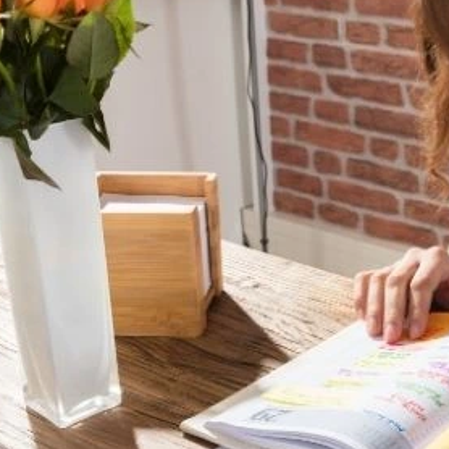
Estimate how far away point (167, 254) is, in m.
0.938
